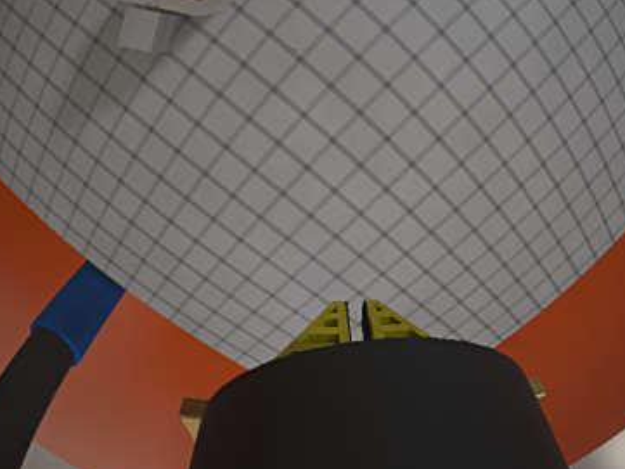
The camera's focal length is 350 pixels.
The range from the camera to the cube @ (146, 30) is 20.4 cm.
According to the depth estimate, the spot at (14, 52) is 22.7 cm from the camera.
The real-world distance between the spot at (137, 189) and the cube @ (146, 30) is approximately 14.5 cm.
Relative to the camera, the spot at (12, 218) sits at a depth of 121.5 cm.
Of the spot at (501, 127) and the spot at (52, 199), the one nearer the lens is the spot at (501, 127).
